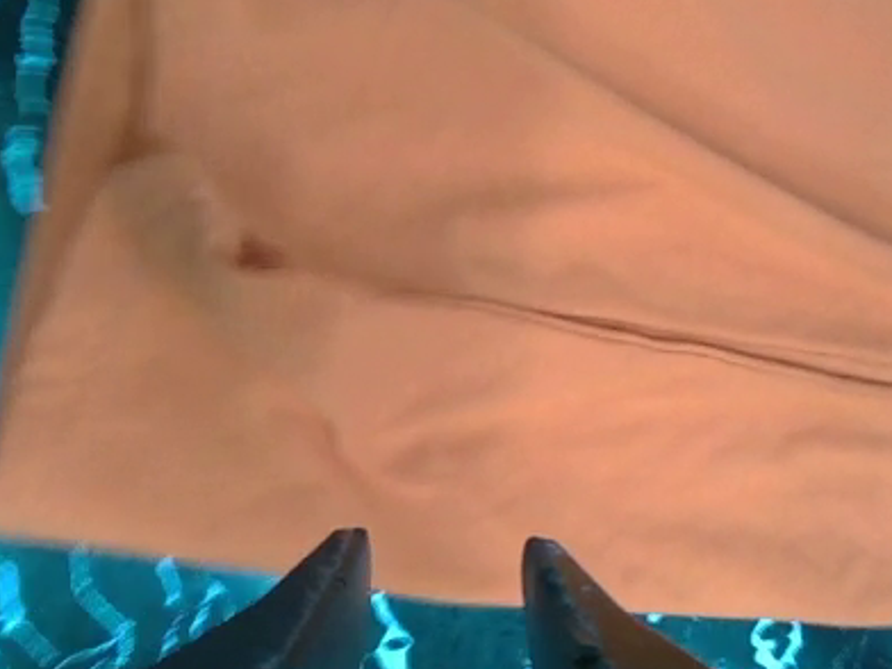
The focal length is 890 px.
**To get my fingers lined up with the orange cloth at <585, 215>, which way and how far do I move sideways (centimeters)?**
Just about 3.6 cm right.

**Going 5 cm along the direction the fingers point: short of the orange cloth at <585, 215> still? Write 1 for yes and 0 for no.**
1

